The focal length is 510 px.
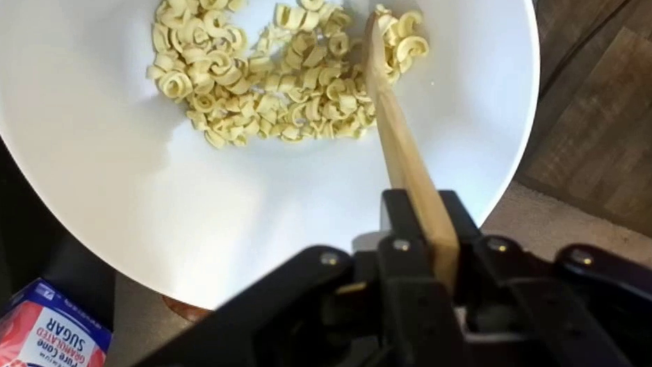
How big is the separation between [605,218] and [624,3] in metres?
0.622

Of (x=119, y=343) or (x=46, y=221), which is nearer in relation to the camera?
(x=46, y=221)

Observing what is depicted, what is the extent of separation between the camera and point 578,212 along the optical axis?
1484 mm

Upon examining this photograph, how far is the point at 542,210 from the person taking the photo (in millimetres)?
1471

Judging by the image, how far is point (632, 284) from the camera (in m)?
0.110

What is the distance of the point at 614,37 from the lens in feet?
4.094

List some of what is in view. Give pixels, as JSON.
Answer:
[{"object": "pasta", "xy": [210, 69]}, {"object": "wooden spoon", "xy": [402, 137]}]

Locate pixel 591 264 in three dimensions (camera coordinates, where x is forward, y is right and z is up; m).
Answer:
(0.118, 0.062, -0.019)

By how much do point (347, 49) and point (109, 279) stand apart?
354mm

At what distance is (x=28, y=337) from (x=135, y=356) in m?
0.136

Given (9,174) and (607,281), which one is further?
(9,174)

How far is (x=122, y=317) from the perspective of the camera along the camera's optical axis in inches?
20.70

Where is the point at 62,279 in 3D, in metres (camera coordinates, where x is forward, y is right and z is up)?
(0.495, -0.254, -0.092)

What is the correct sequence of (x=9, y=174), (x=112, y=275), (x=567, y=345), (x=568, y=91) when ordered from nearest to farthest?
(x=567, y=345) → (x=9, y=174) → (x=112, y=275) → (x=568, y=91)

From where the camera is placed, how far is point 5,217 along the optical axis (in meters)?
0.458

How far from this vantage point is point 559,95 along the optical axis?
1.313 metres

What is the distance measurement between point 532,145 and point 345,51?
121.8 cm

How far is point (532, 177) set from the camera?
142.2 centimetres
